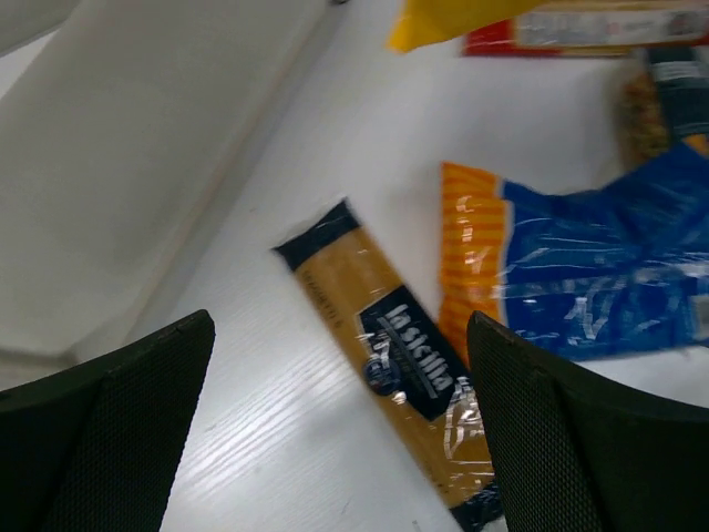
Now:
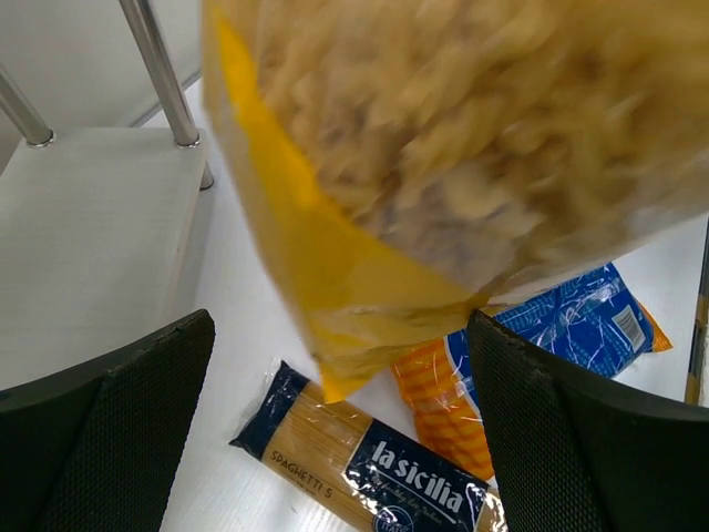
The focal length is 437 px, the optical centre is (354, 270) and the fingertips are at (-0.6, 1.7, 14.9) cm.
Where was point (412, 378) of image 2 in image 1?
[456, 263]
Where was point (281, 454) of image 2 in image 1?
[312, 276]
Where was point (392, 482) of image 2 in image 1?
[395, 341]
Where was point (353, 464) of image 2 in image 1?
[369, 312]
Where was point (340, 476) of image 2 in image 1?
[353, 315]
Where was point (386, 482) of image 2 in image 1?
[389, 339]
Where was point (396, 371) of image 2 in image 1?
[442, 250]
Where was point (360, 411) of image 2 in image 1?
[393, 271]
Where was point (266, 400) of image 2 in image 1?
[316, 226]
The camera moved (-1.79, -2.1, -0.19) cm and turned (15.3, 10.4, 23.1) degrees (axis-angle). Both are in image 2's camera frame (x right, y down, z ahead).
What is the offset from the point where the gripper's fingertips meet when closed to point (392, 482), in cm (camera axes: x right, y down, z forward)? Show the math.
In image 1: (395, 341)
Lens distortion: small
Corrected for the turn = (395, 341) rotated by (-15.3, -10.4, -23.1) degrees = (368, 458)
Parallax in x = 368 − 392 = -24 px
Pixels from centre = 368 − 354 = 14 px
Depth = (focal length × move right − pixels from centre × move ahead) / parallax = (437 × (-1.79) − 14 × (-0.19)) / (-24) = (-782.23 − (-2.66)) / (-24) = -779.57 / (-24) = 32.5 cm
Right of the camera ≈ 2.9 cm
Down from the camera ≈ 16.0 cm
Offset = (right, down, depth) − fingertips = (2.9, 16.0, 32.5) − (-0.6, 1.7, 14.9) = (3.5, 14.3, 17.6) cm
Between the fingers? no
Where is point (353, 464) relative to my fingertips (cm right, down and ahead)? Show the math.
In image 1: (369, 312)
Lens distortion: small, but the parallax is too slight for a reliable depth
Depth ≈ 34.1 cm
Right of the camera ≈ -0.1 cm
Down from the camera ≈ 15.3 cm
Offset = (right, down, depth) − fingertips = (-0.1, 15.3, 34.1) − (-0.6, 1.7, 14.9) = (0.5, 13.6, 19.2) cm
Between the fingers? no
